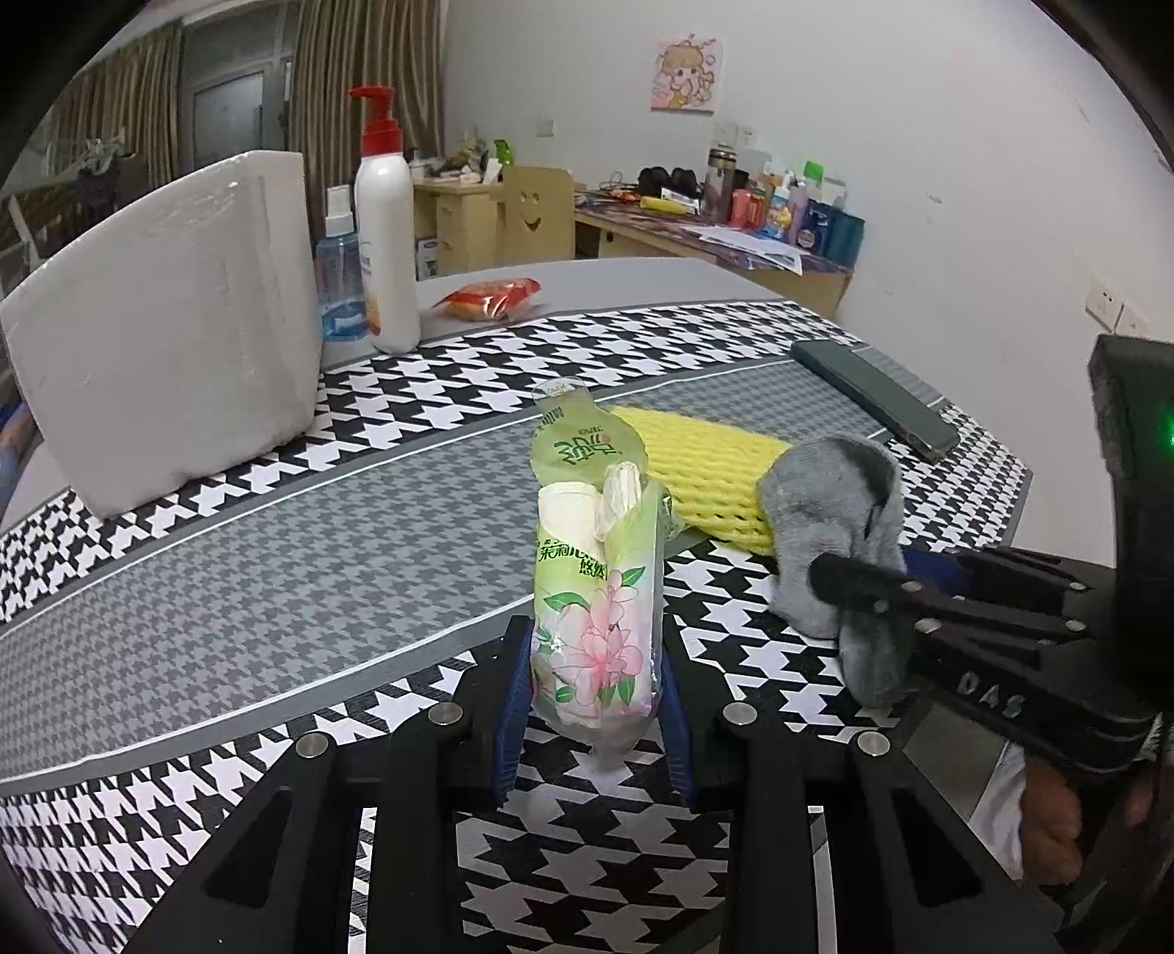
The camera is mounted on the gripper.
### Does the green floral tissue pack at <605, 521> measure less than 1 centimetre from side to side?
no

